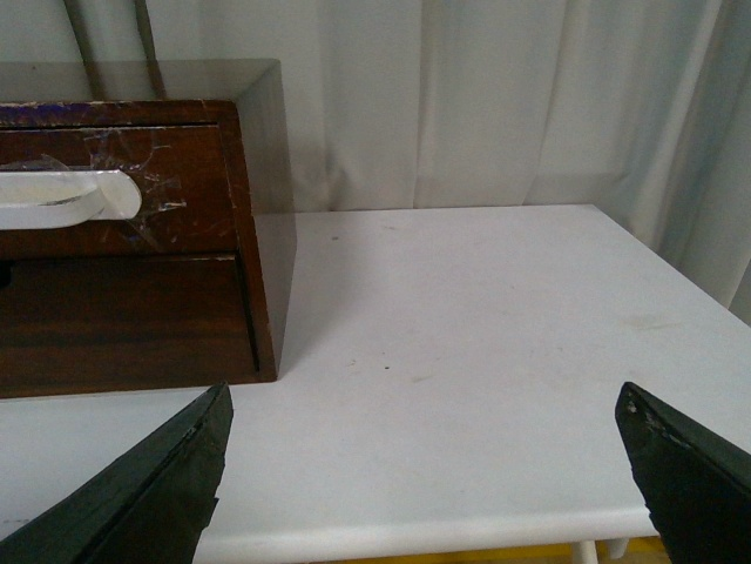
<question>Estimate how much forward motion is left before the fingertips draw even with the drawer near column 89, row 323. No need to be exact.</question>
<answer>approximately 8 in</answer>
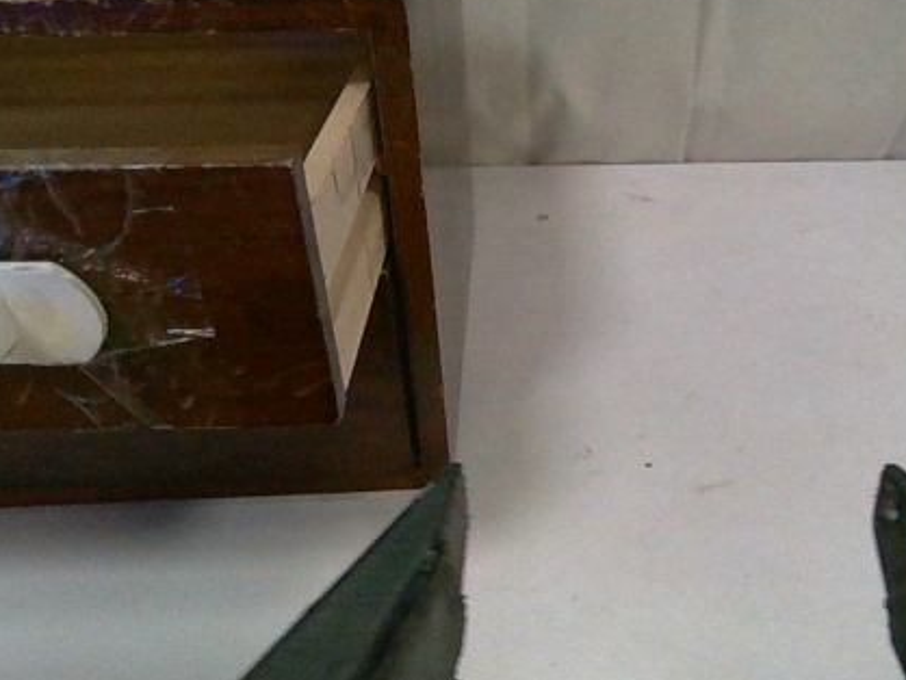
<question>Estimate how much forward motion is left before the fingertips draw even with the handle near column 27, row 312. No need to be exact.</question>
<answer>approximately 4 in</answer>
